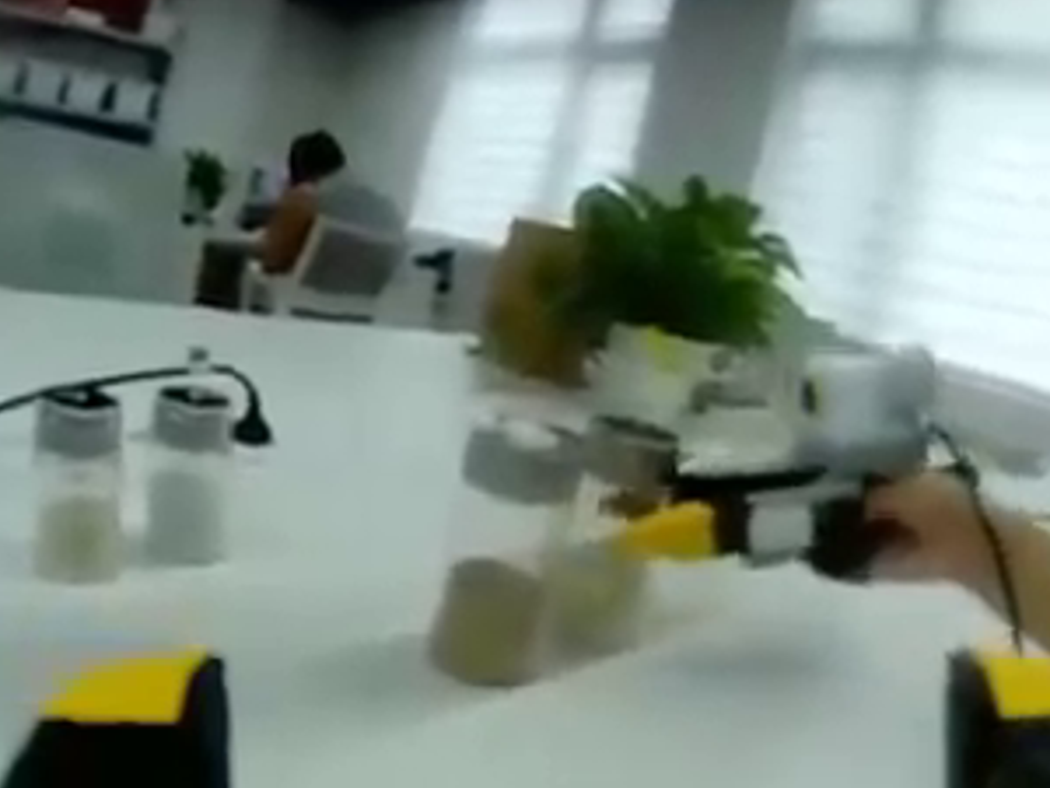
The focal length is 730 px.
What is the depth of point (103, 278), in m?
1.20
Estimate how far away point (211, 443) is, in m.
0.34
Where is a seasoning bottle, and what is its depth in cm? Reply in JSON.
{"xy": [75, 422], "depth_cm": 27.6}
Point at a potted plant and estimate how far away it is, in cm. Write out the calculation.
Position in the image: (666, 281)
Endpoints: (581, 349), (749, 201)
Apparent size = sqrt((749 - 581)^2 + (349 - 201)^2) = 224 px
Actual size ≈ 34.3 cm
Distance = focal length * actual size / apparent size = 730 * 34.3 / 224 = 111.8 cm
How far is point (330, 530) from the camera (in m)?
0.45
